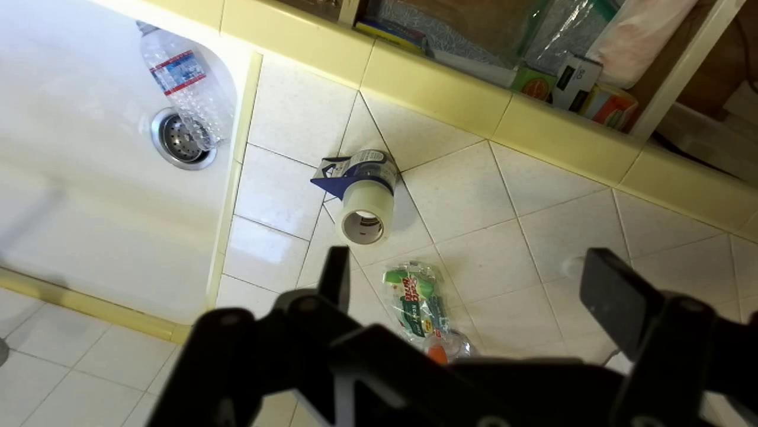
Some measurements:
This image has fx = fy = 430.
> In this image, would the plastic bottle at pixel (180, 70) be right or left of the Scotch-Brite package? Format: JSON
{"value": "left"}
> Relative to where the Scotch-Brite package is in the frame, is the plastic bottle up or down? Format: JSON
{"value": "up"}
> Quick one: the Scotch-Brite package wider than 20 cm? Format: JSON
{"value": false}
